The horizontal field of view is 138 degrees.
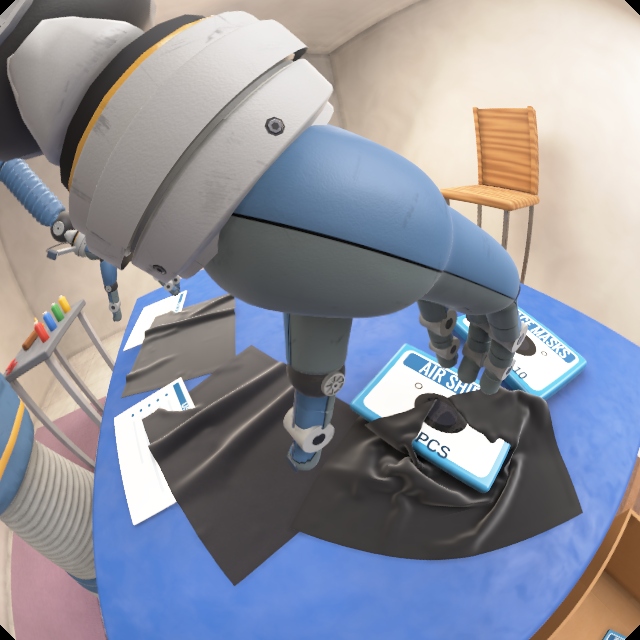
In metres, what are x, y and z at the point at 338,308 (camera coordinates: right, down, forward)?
(0.004, -0.003, 0.061)

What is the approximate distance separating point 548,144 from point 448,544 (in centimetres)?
192.6

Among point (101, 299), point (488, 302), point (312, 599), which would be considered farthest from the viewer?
point (101, 299)

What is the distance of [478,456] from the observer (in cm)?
22.9

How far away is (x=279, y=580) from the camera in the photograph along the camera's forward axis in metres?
0.172

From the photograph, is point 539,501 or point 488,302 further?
point 539,501

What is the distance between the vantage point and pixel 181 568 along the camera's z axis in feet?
0.579

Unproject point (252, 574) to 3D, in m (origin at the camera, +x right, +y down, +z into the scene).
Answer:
(-0.069, 0.261, 0.178)

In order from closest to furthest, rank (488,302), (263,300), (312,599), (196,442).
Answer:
(263,300)
(488,302)
(312,599)
(196,442)

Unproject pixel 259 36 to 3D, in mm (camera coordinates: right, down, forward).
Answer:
(-12, -55, 30)

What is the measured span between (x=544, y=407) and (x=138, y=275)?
3008 mm

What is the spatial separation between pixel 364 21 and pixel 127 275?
132.80 inches

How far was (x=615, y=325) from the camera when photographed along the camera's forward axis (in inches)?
36.16

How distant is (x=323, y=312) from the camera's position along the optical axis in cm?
6.4

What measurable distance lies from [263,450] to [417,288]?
0.325 meters

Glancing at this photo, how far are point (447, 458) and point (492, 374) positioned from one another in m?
0.105

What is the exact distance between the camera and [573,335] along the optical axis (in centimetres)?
34.9

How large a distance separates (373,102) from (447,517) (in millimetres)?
2956

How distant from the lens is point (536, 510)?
0.165m

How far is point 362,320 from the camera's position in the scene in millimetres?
521

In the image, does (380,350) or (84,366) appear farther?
(84,366)

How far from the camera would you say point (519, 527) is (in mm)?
159

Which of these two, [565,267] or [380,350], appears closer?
[380,350]
